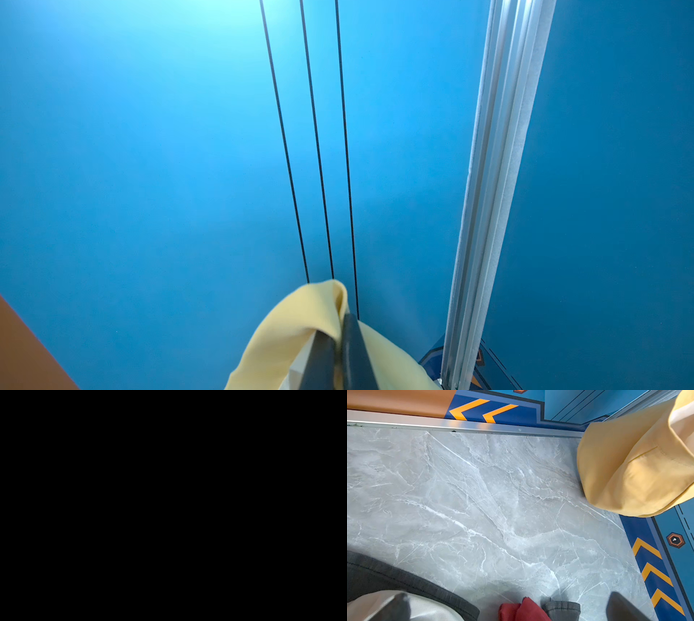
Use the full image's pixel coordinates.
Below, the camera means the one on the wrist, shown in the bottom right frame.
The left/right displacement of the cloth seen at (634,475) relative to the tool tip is 10.0 inches right.
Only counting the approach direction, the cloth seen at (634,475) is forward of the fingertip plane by 12.1 inches.
